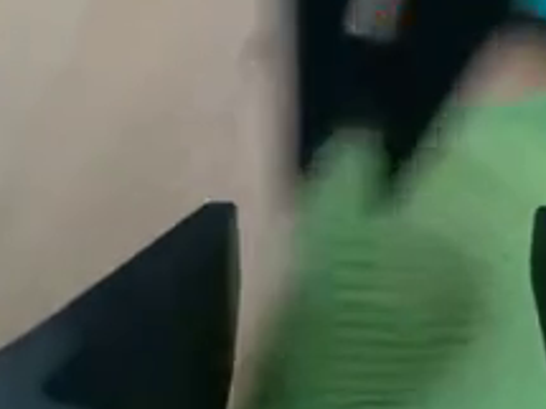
1. Quick one: depth of the spot at x=1, y=34, in inches?
7.5 in
2. What's the spatial distance between the spot at x=471, y=186 and the spot at x=453, y=397, in inches?
2.4 in
3. Give me the depth of the spot at x=534, y=359. Answer in inches.
7.4 in
4. depth from camera for the spot at x=471, y=186
Answer in inches.
8.4 in
5. Tell me the distance between the camera and the spot at x=138, y=158. Answer in inches.
7.2 in
